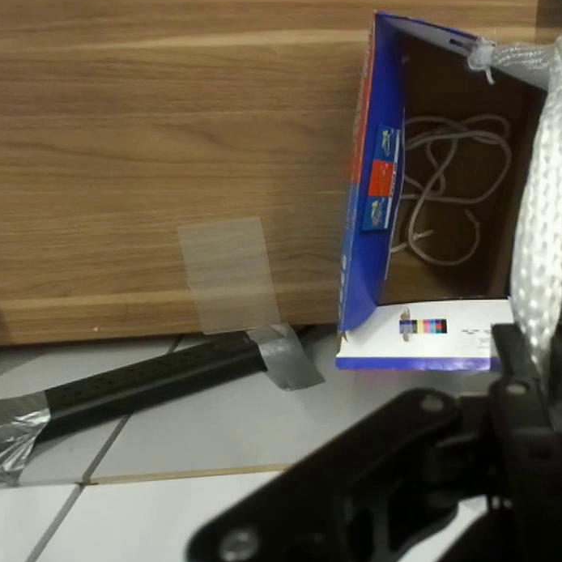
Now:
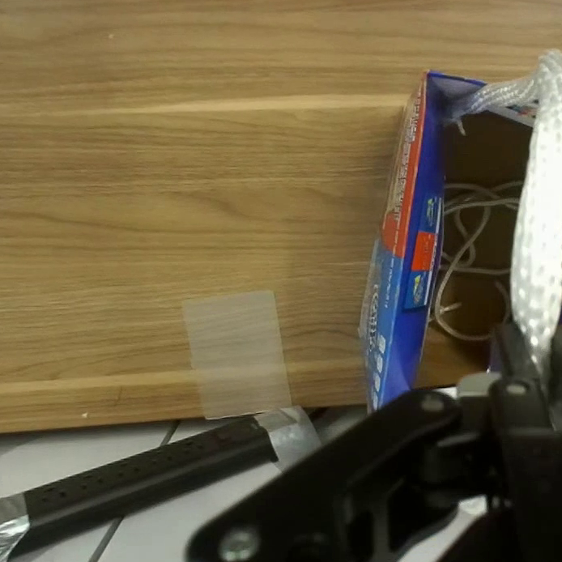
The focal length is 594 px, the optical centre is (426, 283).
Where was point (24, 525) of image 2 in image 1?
[46, 416]
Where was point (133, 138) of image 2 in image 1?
[124, 72]
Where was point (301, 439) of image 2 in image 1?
[288, 352]
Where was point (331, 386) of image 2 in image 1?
[316, 305]
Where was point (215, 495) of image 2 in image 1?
[211, 398]
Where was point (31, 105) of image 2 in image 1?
[28, 41]
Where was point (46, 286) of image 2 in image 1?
[53, 211]
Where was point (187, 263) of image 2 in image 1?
[180, 191]
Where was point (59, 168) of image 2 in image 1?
[58, 101]
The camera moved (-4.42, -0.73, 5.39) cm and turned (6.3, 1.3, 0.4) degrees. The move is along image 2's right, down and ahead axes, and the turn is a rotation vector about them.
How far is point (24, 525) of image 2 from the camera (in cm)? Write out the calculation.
In image 1: (46, 416)
Lens distortion: small
Corrected for the turn = (46, 416) rotated by (-6.3, -1.3, -0.4) degrees = (15, 492)
Parallax in y = 492 - 525 = -33 px
Pixels from centre = 492 - 283 = 209 px
Depth = (focal length * move down - pixels from centre * move ahead) / parallax = (594 * (-0.73) - 209 * 5.39) / (-33) = (-433.62 - 1126.51) / (-33) = -1560.13 / (-33) = 47.3 cm
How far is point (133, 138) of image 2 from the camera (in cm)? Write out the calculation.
In image 1: (124, 72)
Lens distortion: small
Corrected for the turn = (124, 72) rotated by (-6.3, -1.3, -0.4) degrees = (116, 143)
Parallax in x = 116 - 133 = -17 px
Pixels from centre = 116 - 426 = -310 px
Depth = (focal length * move right - pixels from centre * move ahead) / parallax = (594 * (-4.42) - (-310) * 5.39) / (-17) = (-2625.48 - (-1670.9)) / (-17) = -954.58 / (-17) = 56.2 cm
